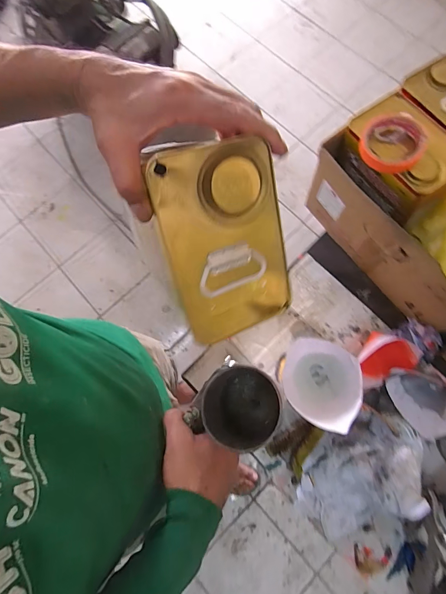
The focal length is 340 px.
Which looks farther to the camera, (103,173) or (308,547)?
(103,173)

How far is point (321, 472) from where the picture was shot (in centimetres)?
54.7

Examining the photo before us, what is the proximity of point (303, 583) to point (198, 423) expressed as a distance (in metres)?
1.168

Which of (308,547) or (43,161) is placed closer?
(308,547)

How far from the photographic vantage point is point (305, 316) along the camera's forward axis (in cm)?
66.8

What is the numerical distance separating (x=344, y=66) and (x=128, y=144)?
187.2cm

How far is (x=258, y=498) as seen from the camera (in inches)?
49.20

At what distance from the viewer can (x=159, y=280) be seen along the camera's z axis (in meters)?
1.450

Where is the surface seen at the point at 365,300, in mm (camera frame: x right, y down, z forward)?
(291, 4, 666)

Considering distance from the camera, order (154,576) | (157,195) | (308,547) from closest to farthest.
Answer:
(157,195), (154,576), (308,547)

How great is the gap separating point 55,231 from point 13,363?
1.521 meters

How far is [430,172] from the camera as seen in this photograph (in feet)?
1.436

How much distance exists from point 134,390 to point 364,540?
0.507 meters

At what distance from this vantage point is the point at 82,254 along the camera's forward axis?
1.547 metres

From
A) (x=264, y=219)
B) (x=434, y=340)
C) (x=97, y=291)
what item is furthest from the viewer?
(x=97, y=291)

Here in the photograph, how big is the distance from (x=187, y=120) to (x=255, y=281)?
0.472 ft

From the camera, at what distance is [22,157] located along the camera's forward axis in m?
1.742

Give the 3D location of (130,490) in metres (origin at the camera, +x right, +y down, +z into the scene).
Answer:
(-0.080, 0.169, 0.319)

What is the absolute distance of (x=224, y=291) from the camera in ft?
0.967

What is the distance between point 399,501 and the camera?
1.672 ft

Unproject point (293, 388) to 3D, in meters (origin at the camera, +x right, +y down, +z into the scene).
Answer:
(0.117, 0.148, 0.558)

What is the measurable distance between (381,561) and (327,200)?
618 mm

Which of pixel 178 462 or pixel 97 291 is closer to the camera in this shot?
pixel 178 462
